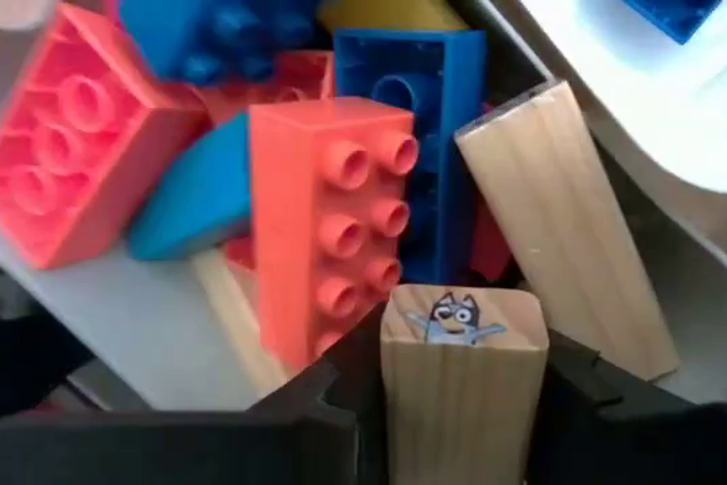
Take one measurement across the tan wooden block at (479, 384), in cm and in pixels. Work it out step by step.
True span ≈ 2.7 cm
Edges: (384, 384), (541, 384)
Apparent span = 541 - 384 = 157 px
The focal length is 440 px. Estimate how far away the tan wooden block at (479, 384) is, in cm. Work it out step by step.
Distance = focal length × true span / apparent span = 440 × 2.7 / 157 = 7.6 cm
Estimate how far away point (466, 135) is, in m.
0.091
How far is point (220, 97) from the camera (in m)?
0.107
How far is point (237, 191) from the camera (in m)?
0.104
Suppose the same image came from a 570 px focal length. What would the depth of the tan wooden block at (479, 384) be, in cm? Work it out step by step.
Distance = focal length × true span / apparent span = 570 × 2.7 / 157 = 9.8 cm
